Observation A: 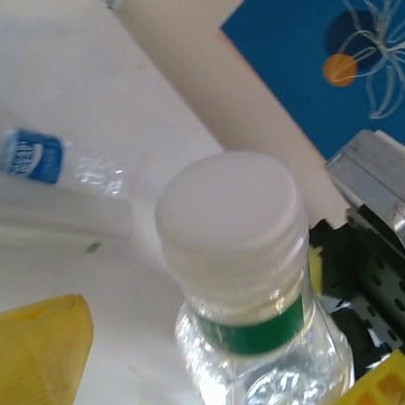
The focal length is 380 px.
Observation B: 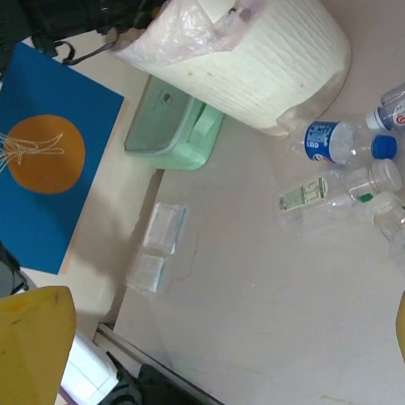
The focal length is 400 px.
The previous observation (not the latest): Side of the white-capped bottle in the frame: left.
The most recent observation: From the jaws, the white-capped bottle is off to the right as seen in the photo.
